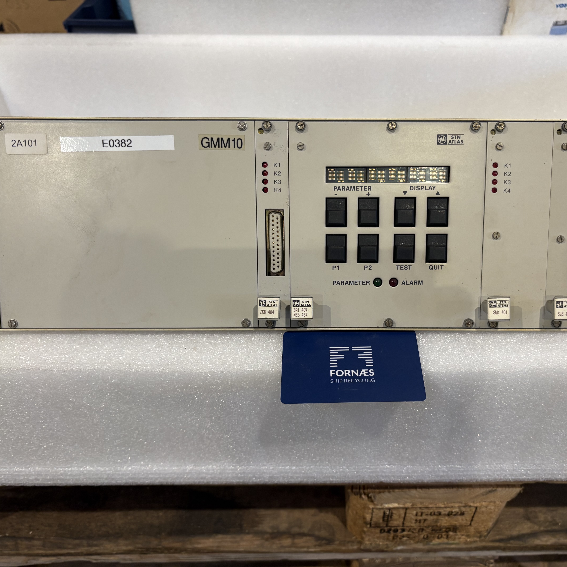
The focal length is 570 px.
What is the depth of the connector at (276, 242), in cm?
35.9
